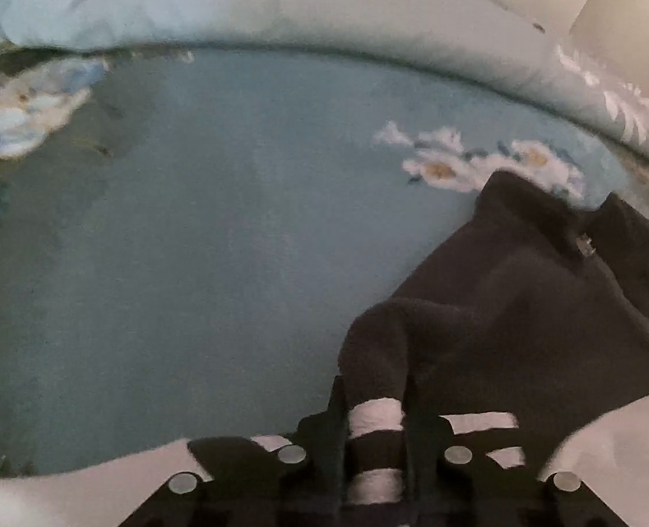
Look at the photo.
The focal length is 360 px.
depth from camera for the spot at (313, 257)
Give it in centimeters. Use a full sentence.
The image puts the spot at (313, 257) at a depth of 19.7 centimeters.
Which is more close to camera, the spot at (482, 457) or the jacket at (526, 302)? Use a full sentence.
Between the spot at (482, 457) and the jacket at (526, 302), the lens is nearest to the spot at (482, 457).
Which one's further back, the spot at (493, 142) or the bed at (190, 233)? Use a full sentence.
Of the spot at (493, 142) and the bed at (190, 233), the one farther from the camera is the spot at (493, 142).
